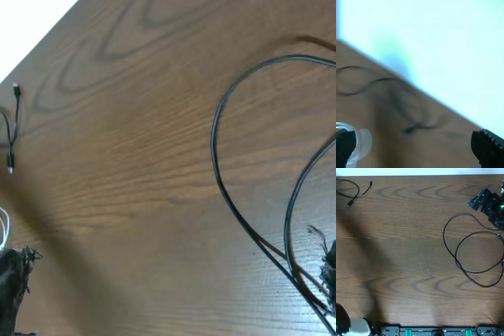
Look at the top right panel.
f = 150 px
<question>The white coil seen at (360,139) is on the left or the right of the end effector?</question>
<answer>Left</answer>
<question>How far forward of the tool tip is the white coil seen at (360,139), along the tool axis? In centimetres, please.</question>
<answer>~21.9cm</answer>
